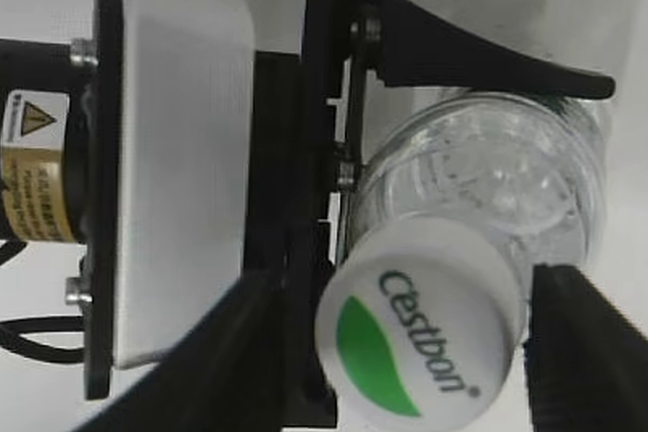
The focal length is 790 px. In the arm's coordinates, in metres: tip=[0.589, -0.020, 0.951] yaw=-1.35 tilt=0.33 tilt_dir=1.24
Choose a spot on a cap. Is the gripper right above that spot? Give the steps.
Cap: at (421, 344)
Spot straight below the gripper: (407, 325)
Error right in the picture ≈ 0.004 m
Error up in the picture ≈ 0.000 m
Picture right, in the arm's axes = (cos(yaw), sin(yaw)) = (cos(-1.35), sin(-1.35)) = (0.219, -0.976)
Picture up, in the arm's axes = (-sin(yaw), cos(yaw)) = (0.976, 0.219)
Move = error right × picture right + error up × picture up = 0.004 × (0.219, -0.976) + 0.000 × (0.976, 0.219) = (0.001, -0.004) m
Target = tip + move = (0.589, -0.020) + (0.001, -0.004) = (0.590, -0.024) m
Distance to move = √(0.001² + (-0.004)²) = 0.004 m
Lined up (within 0.02 m)? 0.004 < 0.02, so yes
